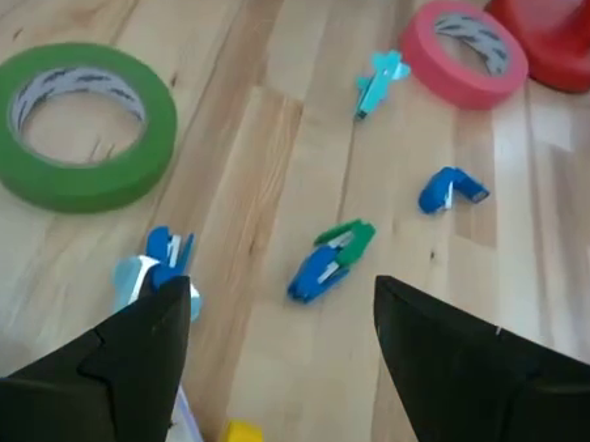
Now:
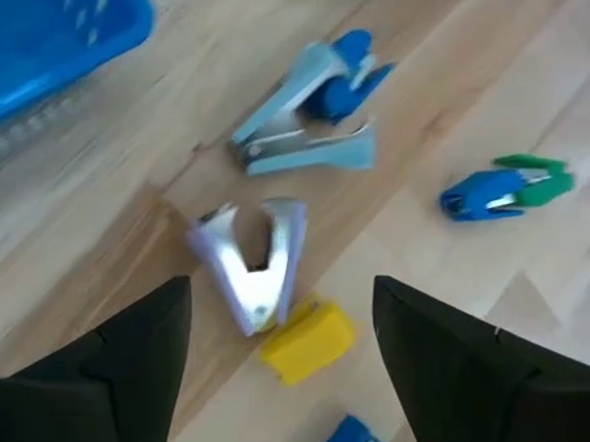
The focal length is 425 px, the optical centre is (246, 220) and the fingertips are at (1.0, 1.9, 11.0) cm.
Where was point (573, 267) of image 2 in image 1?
[427, 278]
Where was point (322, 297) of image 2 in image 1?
[235, 420]
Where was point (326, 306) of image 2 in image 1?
[234, 425]
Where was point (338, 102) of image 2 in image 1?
[165, 279]
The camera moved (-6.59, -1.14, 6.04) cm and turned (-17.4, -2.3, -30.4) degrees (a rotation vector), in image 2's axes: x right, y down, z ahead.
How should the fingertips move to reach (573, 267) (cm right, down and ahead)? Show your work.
In image 1: (427, 278)
Lens distortion: small
Corrected for the turn = (427, 278) rotated by (17.4, 2.3, 30.4) degrees = (421, 242)
Parallax in x = 421 - 573 = -152 px
Pixels from centre = 421 - 246 = 175 px
Depth = (focal length * move right - pixels from centre * move ahead) / parallax = (425 * (-6.59) - 175 * 6.04) / (-152) = (-2800.75 - 1057) / (-152) = -3857.75 / (-152) = 25.4 cm
Right of the camera ~ 19.8 cm
Down from the camera ~ 2.9 cm
From the fingertips = (right, down, depth) - fingertips = (19.8, 2.9, 25.4) - (1.0, 1.9, 11.0) = (18.8, 1.0, 14.4) cm
Between the fingers? no
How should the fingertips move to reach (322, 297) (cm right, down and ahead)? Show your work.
In image 1: (235, 420)
Lens distortion: small
Corrected for the turn = (235, 420) rotated by (17.4, 2.3, 30.4) degrees = (192, 258)
Parallax in x = 192 - 322 = -130 px
Pixels from centre = 192 - 246 = -54 px
Depth = (focal length * move right - pixels from centre * move ahead) / parallax = (425 * (-6.59) - (-54) * 6.04) / (-130) = (-2800.75 - (-326.16)) / (-130) = -2474.59 / (-130) = 19.0 cm
Right of the camera = (x - centre x) * depth / focal length = (322 - 246) * 19.0 / 425 = 3.4 cm
Down from the camera = (y - centre y) * depth / focal length = (297 - 220) * 19.0 / 425 = 3.4 cm
From the fingertips = (right, down, depth) - fingertips = (3.4, 3.4, 19.0) - (1.0, 1.9, 11.0) = (2.4, 1.5, 8.0) cm
Between the fingers? no
